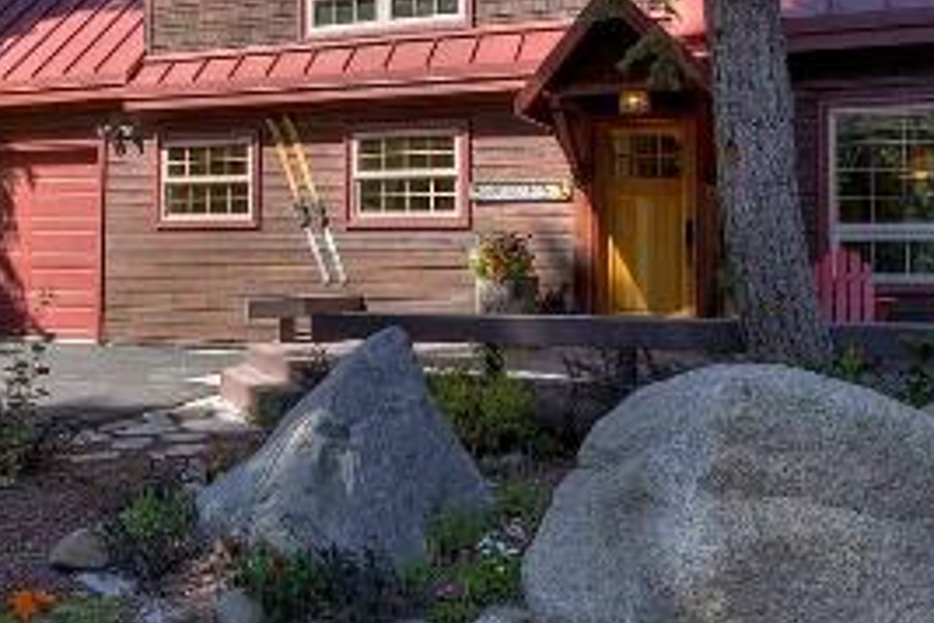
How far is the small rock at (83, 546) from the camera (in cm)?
511.7
